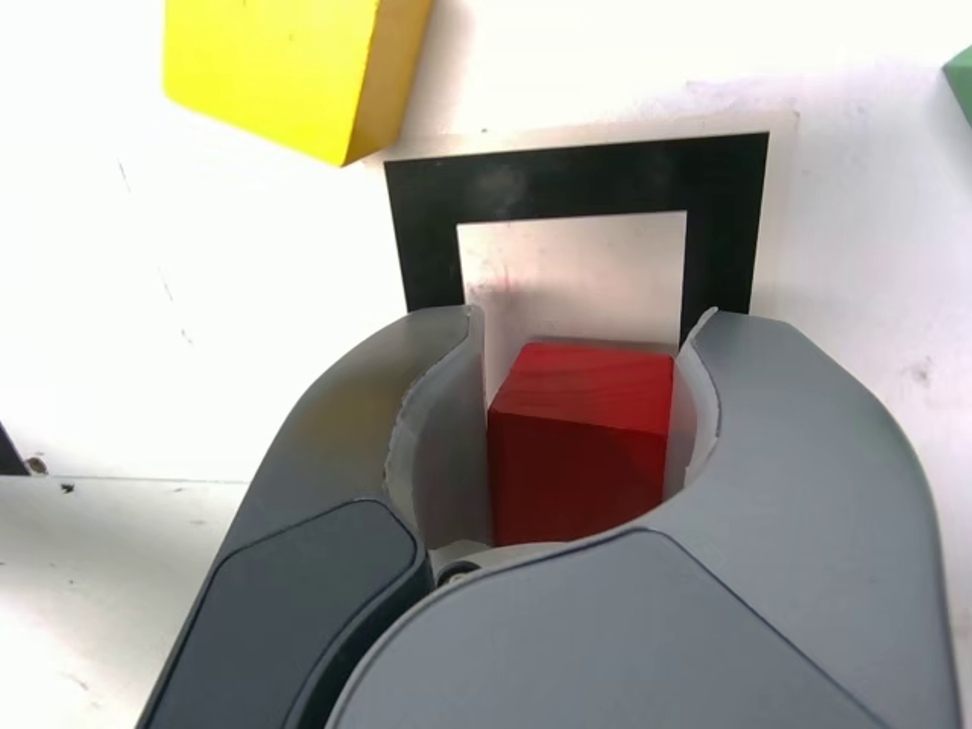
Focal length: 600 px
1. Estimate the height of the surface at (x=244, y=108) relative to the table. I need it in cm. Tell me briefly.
Its height is 4.1 cm.
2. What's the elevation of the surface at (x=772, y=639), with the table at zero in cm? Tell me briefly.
Its height is 12.2 cm.
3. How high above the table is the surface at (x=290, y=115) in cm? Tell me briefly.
Its height is 4.1 cm.
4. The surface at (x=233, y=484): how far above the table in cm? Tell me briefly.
Its height is 0.0 cm.
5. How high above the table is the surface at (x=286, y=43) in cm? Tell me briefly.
It's 4.1 cm up.
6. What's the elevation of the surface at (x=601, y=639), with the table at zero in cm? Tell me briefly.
Its height is 12.3 cm.
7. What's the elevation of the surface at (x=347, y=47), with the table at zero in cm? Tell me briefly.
It's 4.1 cm up.
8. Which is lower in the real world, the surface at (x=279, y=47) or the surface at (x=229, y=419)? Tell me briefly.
The surface at (x=229, y=419) is lower.
